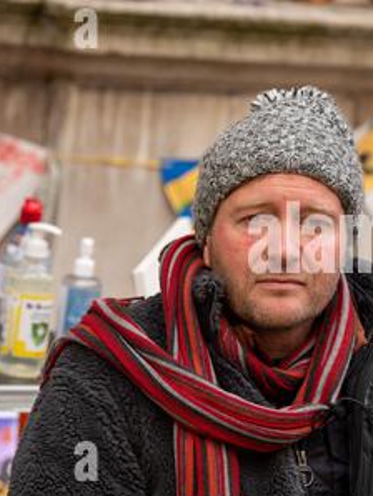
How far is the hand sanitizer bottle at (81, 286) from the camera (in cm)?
607.0
